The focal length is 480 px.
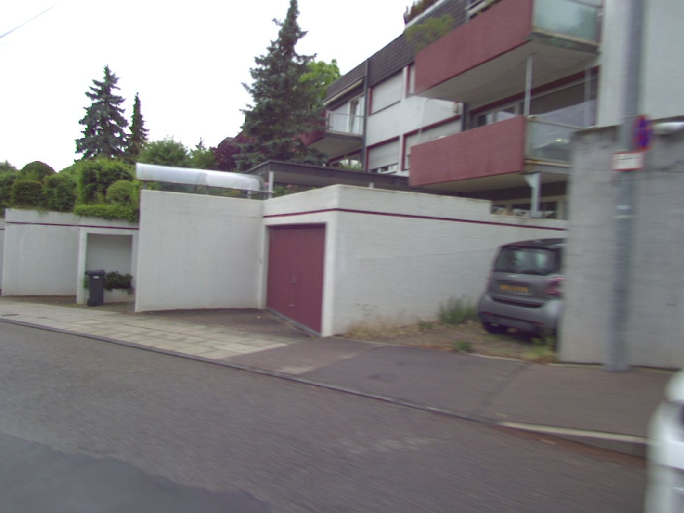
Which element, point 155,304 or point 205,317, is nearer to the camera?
point 205,317

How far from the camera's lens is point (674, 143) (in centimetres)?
560

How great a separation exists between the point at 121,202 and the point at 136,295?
2.59 metres

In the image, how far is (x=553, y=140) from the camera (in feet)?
40.1

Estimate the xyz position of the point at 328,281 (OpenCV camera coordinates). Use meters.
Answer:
(-0.26, 0.43, 8.57)

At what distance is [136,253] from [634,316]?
11.8 metres

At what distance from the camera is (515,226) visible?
9.83 meters

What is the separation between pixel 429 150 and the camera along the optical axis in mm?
13290

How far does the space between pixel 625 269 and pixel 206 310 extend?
28.4 feet

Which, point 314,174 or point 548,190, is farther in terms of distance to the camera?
point 314,174

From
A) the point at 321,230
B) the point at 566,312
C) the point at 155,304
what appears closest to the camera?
the point at 566,312

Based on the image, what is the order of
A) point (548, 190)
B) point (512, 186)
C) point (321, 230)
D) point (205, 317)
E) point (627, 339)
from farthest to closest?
point (512, 186) > point (548, 190) > point (205, 317) > point (321, 230) > point (627, 339)

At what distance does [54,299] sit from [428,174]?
11540 millimetres

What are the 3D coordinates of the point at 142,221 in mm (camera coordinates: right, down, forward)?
(-4696, -793, 10966)

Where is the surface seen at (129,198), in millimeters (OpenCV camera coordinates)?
(-6225, -1637, 13567)

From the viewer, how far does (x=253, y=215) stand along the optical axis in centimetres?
1213

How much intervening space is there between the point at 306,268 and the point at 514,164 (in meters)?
4.91

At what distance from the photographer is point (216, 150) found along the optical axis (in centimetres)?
3070

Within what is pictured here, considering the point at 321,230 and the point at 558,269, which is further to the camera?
the point at 321,230

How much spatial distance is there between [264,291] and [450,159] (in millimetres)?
5771

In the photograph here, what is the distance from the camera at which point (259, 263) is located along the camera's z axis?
12.3 meters

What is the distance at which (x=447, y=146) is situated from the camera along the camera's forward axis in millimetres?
12605

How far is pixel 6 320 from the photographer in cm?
928
